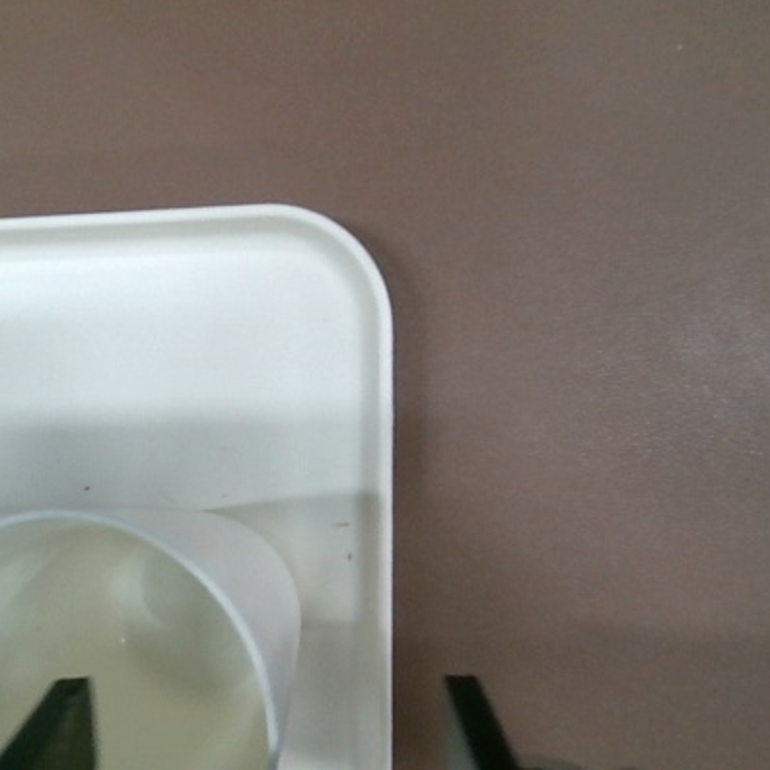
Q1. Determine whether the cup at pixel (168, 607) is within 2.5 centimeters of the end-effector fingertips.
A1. no

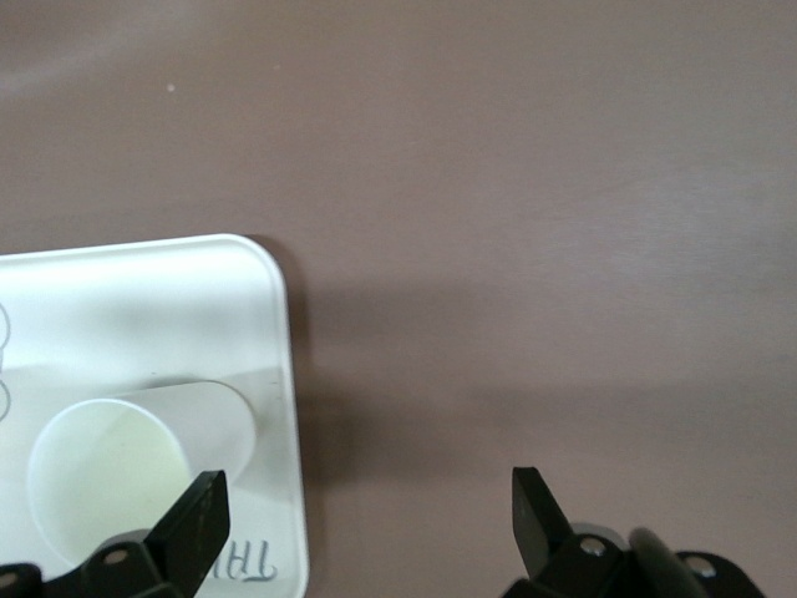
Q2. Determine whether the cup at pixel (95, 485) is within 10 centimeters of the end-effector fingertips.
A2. no

